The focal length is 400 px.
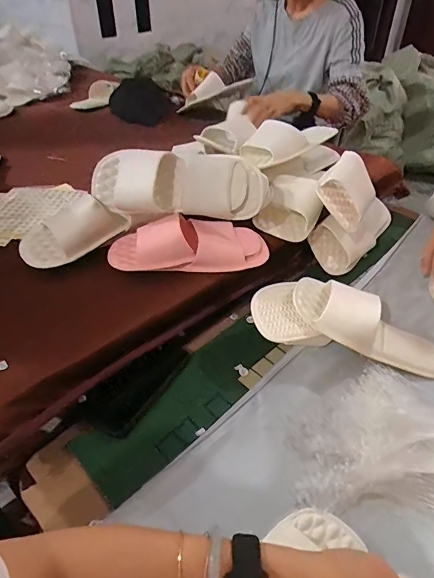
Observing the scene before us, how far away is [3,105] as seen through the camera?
1.108 metres

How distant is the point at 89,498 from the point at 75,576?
0.182m

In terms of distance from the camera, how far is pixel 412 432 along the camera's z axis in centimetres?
49.4

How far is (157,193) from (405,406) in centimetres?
45.4

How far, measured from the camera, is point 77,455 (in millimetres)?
512

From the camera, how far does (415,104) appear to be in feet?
7.396

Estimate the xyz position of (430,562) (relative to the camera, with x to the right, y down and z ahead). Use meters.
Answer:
(0.224, 0.287, 0.422)

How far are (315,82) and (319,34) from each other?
0.121 m

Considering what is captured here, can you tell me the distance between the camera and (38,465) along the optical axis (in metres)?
0.499

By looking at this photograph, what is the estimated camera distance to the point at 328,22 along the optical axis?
1092 millimetres

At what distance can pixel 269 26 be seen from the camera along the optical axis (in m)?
1.167

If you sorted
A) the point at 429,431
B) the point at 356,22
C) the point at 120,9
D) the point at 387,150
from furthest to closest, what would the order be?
the point at 387,150, the point at 120,9, the point at 356,22, the point at 429,431

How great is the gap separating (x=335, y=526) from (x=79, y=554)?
266mm

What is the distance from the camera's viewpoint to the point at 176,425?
1.782ft

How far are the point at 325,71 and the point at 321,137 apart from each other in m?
0.503

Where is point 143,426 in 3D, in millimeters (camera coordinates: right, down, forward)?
(-99, 186, 542)

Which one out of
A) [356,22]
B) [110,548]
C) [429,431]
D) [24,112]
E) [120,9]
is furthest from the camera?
[120,9]

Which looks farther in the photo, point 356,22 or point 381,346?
point 356,22

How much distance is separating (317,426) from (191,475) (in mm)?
173

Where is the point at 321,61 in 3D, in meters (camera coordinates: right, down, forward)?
(0.300, -0.654, 1.154)

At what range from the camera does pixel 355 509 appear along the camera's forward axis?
0.451 m

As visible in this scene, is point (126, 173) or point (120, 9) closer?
point (126, 173)

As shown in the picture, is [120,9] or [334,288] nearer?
[334,288]
